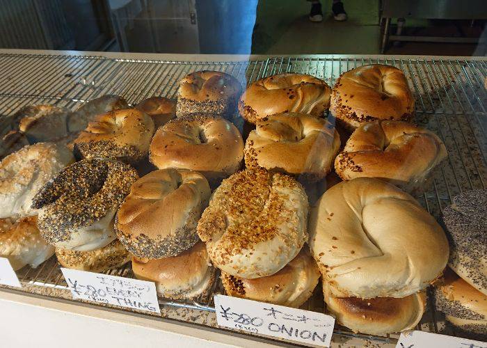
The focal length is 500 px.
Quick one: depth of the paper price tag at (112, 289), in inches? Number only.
17.3
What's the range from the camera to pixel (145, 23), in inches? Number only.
19.7
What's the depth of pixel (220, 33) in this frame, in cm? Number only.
52.3
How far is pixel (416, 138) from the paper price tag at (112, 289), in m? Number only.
0.306
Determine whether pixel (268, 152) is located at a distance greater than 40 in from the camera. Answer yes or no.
No
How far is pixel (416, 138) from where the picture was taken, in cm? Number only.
45.1
